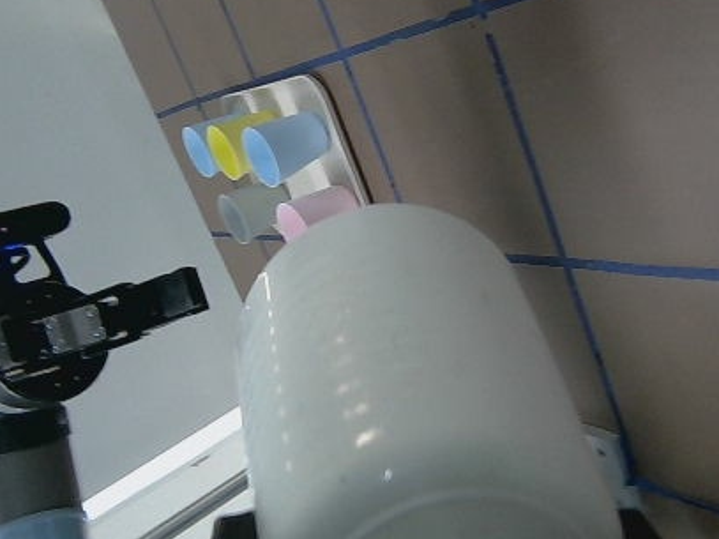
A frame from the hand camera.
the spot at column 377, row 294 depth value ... 14.8 centimetres.
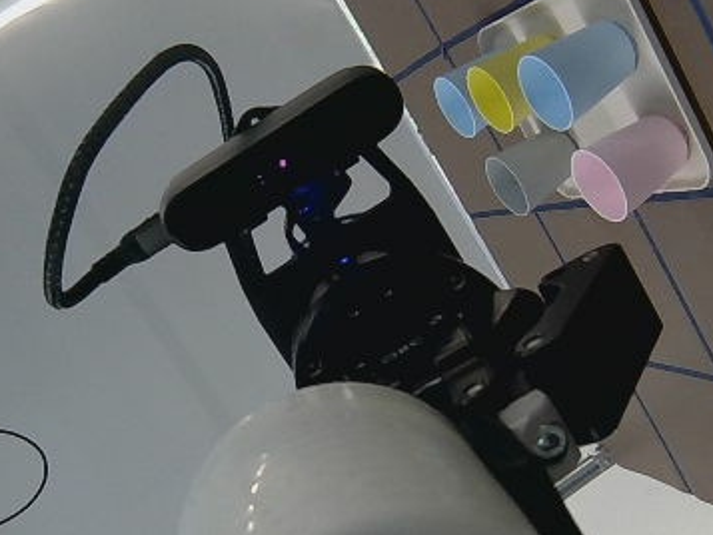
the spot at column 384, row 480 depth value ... 17.8 centimetres.
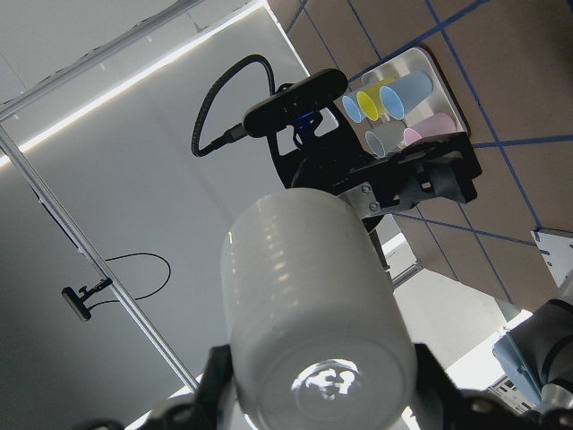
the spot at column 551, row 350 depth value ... 62.5 centimetres.
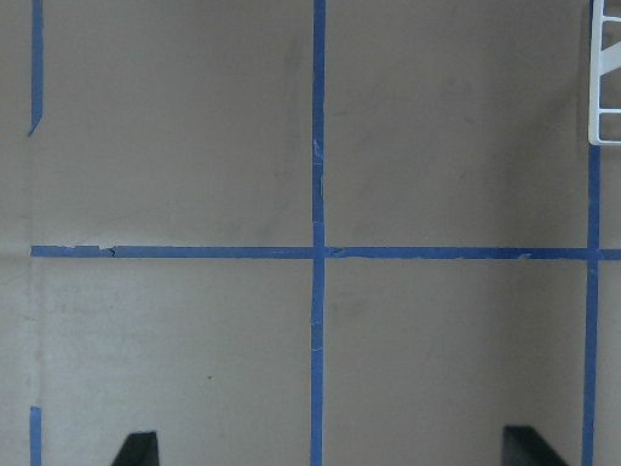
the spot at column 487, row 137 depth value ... 49.2 centimetres.
